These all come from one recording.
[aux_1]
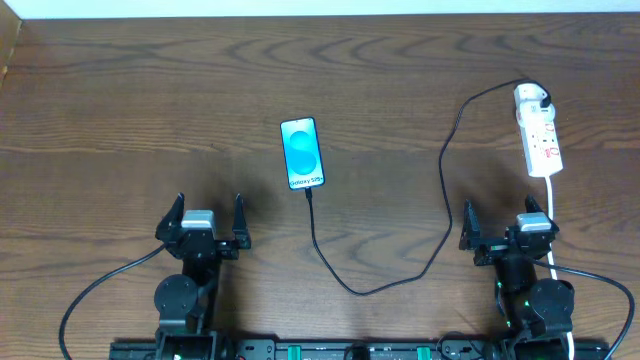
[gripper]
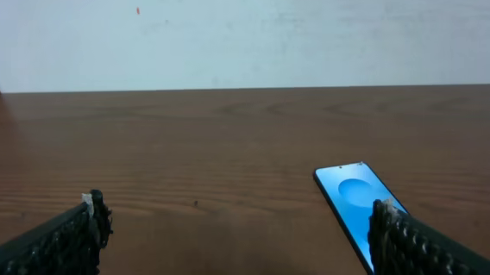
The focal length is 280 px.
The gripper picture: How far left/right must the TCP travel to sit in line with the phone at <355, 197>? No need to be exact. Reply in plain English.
The horizontal offset in the image from the tool tip to the phone at <355, 197> is 13 cm to the right.
